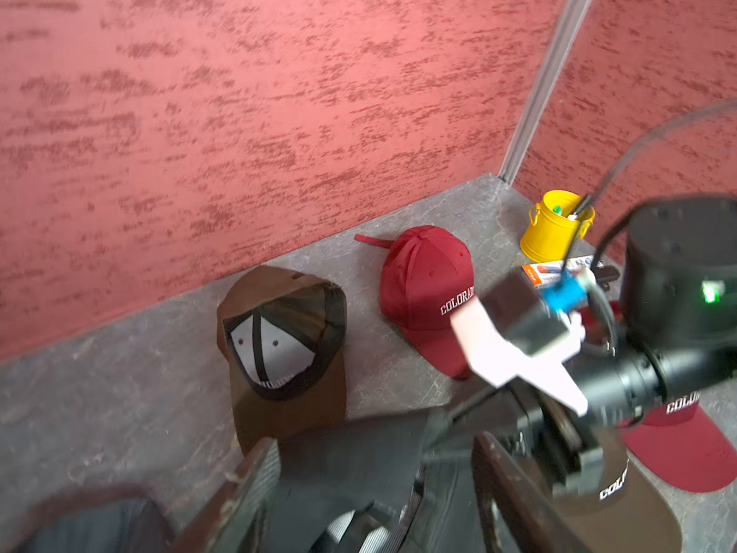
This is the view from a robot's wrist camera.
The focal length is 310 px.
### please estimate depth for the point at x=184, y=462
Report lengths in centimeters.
40.2 cm

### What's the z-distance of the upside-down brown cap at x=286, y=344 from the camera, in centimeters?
50.8 cm

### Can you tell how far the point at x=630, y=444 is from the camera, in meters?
0.437 m

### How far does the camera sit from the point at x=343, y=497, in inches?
8.2 in

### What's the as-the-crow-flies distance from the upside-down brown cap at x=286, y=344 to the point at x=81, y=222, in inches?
12.5 in

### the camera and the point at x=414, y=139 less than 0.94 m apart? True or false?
true

